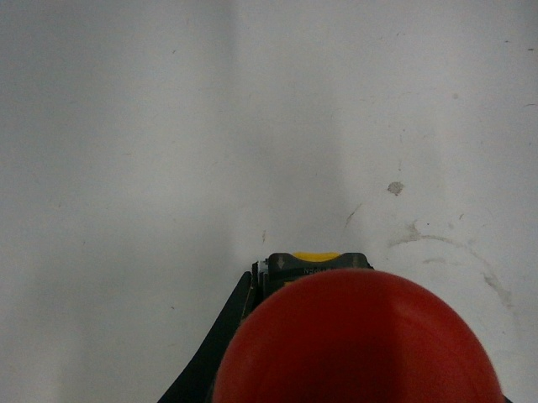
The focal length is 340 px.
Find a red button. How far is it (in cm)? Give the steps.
Position in the image: (353, 344)
Edges: (234, 336), (475, 336)
Span in the image = 475 - 234 = 241 px
Physical span ≈ 4.2 cm
Distance = focal length · physical span / span in the image = 340 · 4.2 / 241 = 5.9 cm
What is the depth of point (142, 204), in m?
0.117
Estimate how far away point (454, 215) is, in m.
0.119
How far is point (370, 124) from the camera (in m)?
0.124
